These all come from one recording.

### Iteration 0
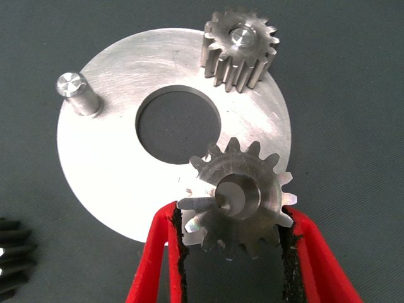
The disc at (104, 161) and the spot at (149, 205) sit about 3 cm from each other.
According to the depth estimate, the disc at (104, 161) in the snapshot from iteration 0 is 13 cm from the camera.

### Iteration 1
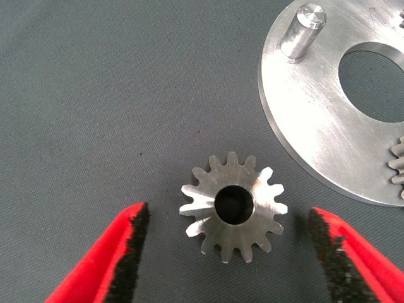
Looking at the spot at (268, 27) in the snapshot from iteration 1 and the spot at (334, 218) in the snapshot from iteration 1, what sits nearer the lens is the spot at (334, 218) in the snapshot from iteration 1.
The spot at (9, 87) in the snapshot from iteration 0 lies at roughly 15 cm from the camera.
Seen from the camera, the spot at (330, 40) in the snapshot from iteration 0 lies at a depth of 18 cm.
